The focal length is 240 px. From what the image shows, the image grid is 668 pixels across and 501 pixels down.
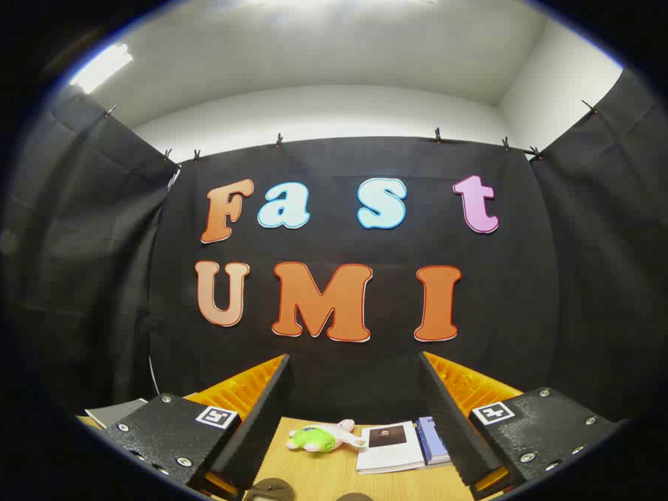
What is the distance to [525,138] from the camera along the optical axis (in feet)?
4.541

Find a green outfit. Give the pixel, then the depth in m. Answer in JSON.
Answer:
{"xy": [321, 437], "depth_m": 0.442}

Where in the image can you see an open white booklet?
(389,448)

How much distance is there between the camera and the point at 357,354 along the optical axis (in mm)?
781

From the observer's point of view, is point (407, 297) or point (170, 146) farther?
point (170, 146)

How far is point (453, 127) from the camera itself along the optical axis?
150.6 cm

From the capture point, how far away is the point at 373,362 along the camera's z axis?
0.761 m

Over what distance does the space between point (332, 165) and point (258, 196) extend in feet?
1.234

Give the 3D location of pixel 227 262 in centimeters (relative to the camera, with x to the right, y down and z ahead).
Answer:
(-46.5, 5.7, 99.4)

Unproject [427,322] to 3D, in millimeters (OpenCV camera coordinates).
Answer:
(320, 289, 772)

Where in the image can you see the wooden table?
(319, 476)

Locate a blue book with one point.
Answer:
[432,439]

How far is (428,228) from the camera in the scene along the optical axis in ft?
2.884

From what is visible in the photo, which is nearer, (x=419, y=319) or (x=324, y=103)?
(x=419, y=319)

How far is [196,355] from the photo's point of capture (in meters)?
0.882

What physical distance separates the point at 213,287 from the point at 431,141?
127.7 centimetres

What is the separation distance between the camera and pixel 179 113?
2038 mm

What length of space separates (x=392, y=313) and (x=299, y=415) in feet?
1.952

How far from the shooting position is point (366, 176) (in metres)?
1.002

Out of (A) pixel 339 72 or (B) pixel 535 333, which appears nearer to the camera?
(B) pixel 535 333

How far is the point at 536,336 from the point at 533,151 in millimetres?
1036
